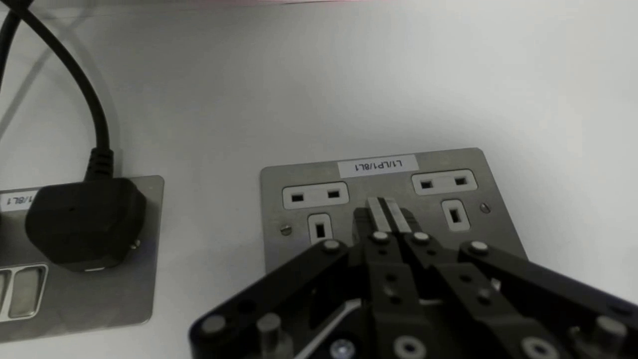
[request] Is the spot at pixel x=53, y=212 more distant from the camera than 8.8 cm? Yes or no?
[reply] yes
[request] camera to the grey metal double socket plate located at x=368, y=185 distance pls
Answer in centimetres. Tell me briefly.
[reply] Roughly 21.3 cm from the viewpoint.
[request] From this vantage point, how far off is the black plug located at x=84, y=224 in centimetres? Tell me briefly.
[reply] Close to 17.0 cm.
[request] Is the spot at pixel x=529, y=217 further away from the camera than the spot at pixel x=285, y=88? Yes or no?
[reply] no
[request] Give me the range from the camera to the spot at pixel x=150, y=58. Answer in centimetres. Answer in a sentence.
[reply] The camera is 25.9 cm from the spot at pixel x=150, y=58.
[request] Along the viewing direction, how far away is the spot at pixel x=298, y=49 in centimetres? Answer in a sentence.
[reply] The camera is 26.7 cm from the spot at pixel x=298, y=49.
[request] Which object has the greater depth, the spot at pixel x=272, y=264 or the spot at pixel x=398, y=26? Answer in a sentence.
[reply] That's the spot at pixel x=398, y=26.
